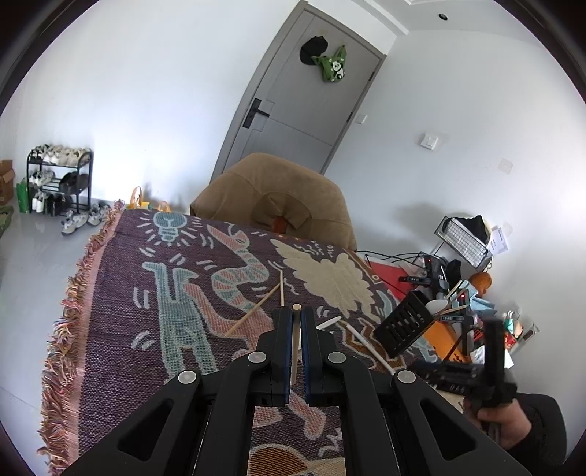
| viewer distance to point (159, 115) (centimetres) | 111 |
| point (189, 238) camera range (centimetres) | 41 |
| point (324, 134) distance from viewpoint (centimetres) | 162 |
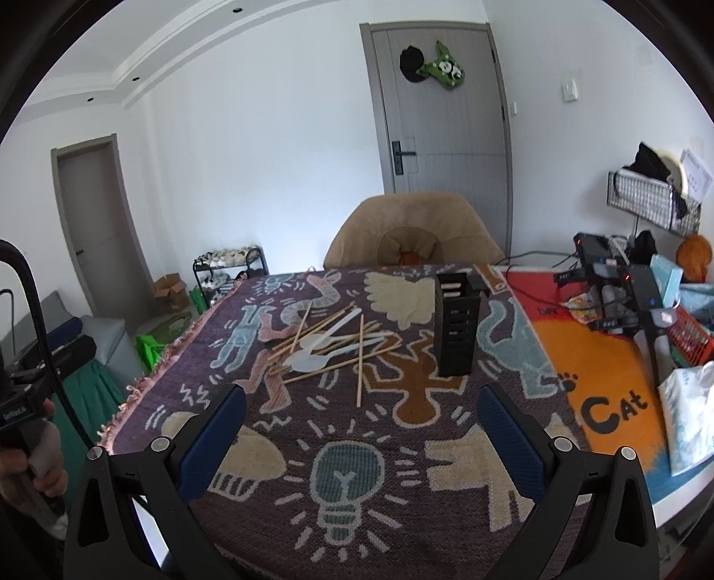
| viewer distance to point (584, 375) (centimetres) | 30 |
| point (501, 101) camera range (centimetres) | 123 |
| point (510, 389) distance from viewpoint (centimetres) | 31 |
